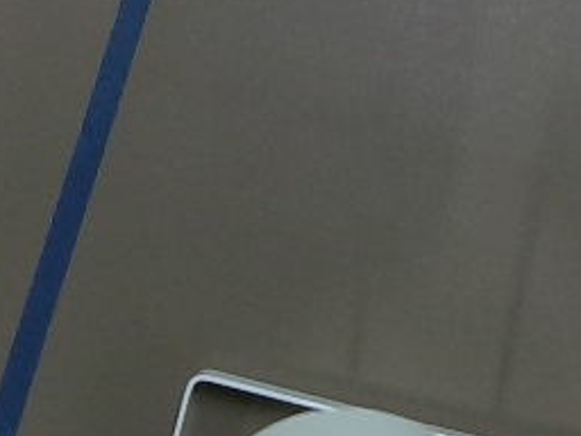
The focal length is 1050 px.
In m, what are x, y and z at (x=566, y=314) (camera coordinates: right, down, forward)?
(0.089, 0.031, 0.344)

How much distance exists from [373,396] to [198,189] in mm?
87

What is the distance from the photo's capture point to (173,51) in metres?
0.35

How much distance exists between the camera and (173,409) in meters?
0.35

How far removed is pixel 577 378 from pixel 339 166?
101 mm

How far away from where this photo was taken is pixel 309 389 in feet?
1.13

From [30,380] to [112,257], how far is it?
4.7cm

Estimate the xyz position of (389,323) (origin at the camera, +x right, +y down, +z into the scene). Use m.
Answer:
(0.032, 0.034, 0.345)

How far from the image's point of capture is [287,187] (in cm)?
34.7

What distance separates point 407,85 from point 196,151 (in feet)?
0.24

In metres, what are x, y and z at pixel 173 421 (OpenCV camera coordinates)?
(-0.037, 0.064, 0.346)

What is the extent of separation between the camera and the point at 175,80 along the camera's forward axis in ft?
1.15

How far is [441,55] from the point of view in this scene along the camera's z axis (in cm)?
34.7

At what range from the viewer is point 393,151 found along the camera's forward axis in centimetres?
34.7

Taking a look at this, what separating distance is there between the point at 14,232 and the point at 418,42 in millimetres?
148

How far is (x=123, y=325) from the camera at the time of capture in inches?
13.68

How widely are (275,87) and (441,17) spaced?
0.199 feet

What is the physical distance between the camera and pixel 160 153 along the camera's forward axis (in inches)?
13.72
